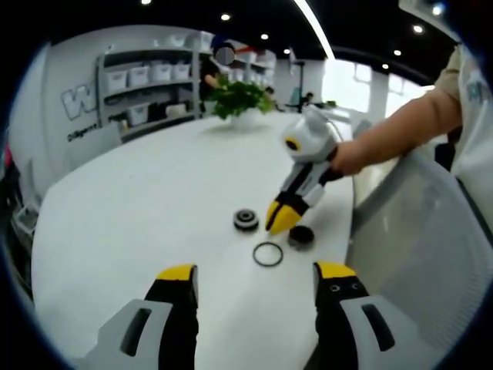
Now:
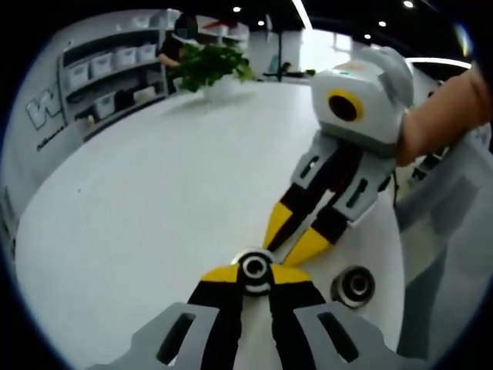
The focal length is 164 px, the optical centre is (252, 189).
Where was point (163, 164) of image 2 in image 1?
[201, 169]
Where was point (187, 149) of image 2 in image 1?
[218, 162]
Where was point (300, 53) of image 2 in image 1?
[322, 83]
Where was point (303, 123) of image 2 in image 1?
hidden
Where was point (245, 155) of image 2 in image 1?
[255, 170]
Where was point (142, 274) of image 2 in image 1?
[185, 219]
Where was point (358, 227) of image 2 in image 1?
[316, 213]
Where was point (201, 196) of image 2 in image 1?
[225, 188]
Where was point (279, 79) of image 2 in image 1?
[299, 111]
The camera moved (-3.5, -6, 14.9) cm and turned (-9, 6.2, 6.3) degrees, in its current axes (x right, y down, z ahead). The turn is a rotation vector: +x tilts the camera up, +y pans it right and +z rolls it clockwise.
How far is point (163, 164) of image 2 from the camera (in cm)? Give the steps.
In image 1: (201, 169)
Lens distortion: too large to triangulate
Depth ≈ 27.0 cm
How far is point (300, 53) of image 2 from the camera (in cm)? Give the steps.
In image 1: (322, 83)
Lens distortion: too large to triangulate
Depth ≈ 336.2 cm
